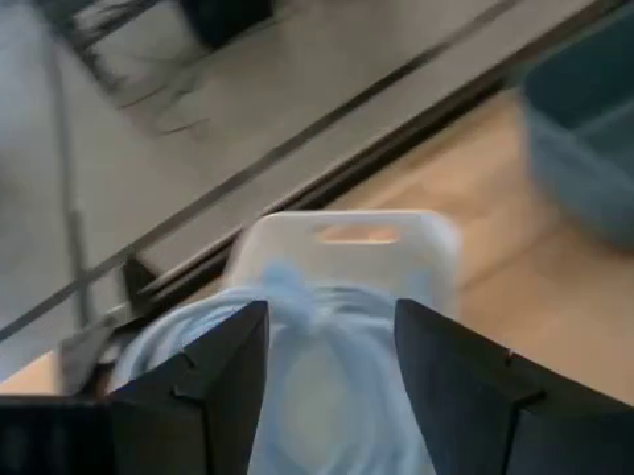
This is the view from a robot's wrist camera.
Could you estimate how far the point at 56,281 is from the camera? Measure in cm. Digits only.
179.8
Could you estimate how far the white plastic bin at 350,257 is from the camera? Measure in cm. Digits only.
29.9
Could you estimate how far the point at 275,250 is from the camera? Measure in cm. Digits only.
29.6
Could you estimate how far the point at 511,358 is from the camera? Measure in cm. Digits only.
7.4
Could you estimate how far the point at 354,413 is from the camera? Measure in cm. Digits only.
25.5
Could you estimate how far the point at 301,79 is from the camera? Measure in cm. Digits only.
206.1
